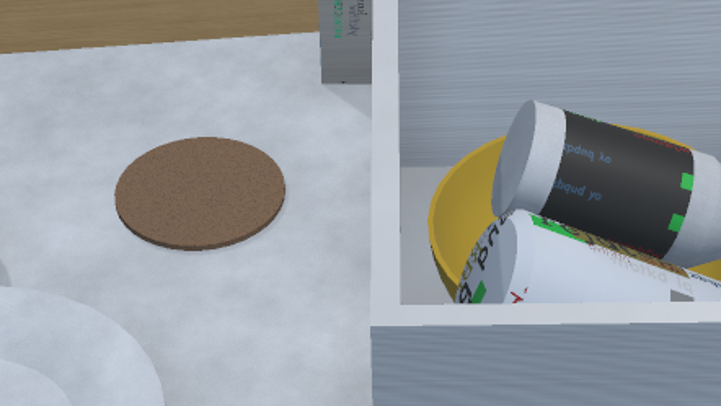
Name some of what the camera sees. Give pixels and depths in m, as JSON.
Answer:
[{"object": "bottle", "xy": [630, 189], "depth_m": 0.930}, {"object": "coaster", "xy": [199, 193], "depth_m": 1.209}]

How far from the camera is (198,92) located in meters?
1.293

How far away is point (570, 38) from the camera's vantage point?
3.811 feet

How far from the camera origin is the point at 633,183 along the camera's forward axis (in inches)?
36.64

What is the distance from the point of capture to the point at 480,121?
1.202 metres

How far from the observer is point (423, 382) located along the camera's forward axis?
825mm

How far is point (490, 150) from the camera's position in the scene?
1128 millimetres

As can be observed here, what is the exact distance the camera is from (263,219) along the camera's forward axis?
118.9 cm

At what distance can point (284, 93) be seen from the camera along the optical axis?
1290 millimetres

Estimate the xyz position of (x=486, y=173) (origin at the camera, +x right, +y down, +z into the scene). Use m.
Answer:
(0.072, -0.017, 1.133)

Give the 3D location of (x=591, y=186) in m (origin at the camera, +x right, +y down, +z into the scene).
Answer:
(0.107, -0.008, 0.927)
